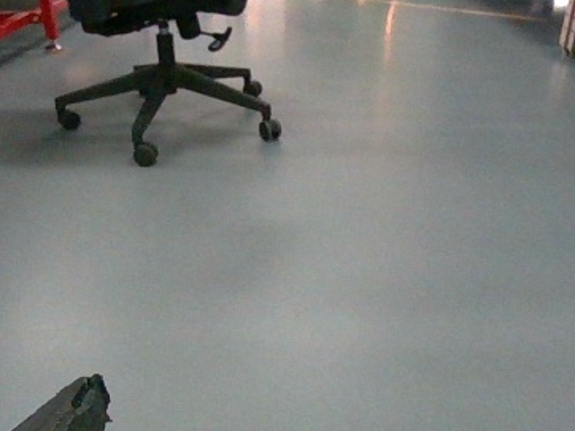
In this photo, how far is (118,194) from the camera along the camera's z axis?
1.48 meters

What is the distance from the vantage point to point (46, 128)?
186.4 cm

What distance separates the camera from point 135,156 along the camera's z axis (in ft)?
5.32

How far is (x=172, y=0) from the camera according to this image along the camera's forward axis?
1580mm

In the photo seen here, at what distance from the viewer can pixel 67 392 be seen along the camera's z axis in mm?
93

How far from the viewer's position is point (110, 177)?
156.1 cm

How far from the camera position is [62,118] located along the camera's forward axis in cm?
183.5

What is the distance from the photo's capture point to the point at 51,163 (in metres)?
1.64

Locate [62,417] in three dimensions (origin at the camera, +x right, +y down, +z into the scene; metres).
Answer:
(-0.031, 0.028, 0.085)

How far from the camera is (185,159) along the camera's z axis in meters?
1.66
